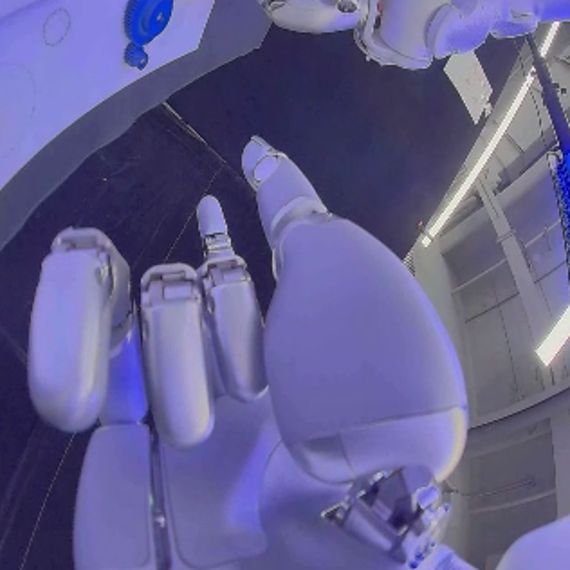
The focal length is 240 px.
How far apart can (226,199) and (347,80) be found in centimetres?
62.8

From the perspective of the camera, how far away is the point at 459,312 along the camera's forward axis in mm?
2680

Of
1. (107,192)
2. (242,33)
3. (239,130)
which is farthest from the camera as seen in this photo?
(239,130)

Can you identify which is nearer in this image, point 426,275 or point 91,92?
point 91,92

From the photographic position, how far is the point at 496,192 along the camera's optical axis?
92.23 inches

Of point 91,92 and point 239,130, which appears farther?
point 239,130

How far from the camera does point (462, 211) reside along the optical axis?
246.2 cm

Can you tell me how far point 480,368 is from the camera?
2302 mm

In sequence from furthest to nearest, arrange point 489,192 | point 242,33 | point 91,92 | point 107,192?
point 489,192, point 107,192, point 242,33, point 91,92

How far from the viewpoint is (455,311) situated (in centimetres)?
261.6

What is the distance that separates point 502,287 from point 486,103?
2156 millimetres

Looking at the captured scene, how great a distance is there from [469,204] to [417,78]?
2283mm

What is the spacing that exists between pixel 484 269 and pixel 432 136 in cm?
231.6

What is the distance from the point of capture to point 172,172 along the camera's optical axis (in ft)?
2.40

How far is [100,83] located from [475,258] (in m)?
3.43

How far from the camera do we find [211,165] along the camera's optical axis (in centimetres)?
84.0

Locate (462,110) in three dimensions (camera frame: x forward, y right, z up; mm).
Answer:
(881, 893, 658)

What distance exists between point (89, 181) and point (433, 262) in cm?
299.9

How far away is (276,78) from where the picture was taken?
0.80 meters

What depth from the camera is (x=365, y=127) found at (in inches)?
35.88

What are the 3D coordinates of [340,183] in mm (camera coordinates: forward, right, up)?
(1006, 243, 353)

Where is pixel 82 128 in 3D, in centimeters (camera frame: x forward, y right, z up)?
(18.1, -21.8, 12.4)
